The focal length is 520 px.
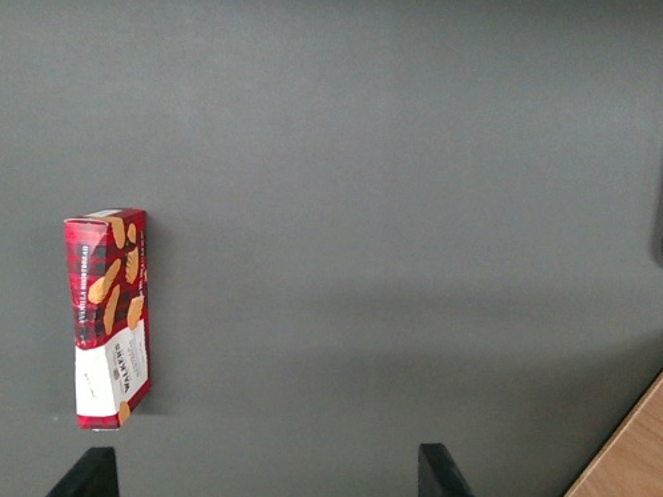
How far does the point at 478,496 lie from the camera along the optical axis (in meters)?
0.675

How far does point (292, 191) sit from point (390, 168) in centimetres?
10.2

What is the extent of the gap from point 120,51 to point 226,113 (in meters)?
0.115

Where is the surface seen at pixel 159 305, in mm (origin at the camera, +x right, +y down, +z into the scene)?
(-186, 62, 544)

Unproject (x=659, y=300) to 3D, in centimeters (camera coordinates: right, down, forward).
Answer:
(35.8, 5.8, 58.1)

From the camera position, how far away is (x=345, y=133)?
52.4 centimetres

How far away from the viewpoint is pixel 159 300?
54.4 cm

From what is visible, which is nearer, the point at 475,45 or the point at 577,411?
the point at 475,45

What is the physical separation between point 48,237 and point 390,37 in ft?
1.301

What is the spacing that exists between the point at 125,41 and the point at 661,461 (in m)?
0.669

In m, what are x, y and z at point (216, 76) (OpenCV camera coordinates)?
(-0.112, -0.166, 0.505)

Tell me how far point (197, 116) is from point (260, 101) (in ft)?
0.207

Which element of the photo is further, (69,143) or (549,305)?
(549,305)

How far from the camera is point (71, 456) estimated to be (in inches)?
24.18

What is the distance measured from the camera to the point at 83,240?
43.3 centimetres

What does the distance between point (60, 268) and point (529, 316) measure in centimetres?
51.6

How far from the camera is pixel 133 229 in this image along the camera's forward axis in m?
0.486

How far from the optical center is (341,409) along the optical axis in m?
0.579

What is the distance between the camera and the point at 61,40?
49.0cm

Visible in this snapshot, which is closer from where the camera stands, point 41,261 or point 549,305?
point 41,261

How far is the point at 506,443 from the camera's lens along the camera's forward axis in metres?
0.602
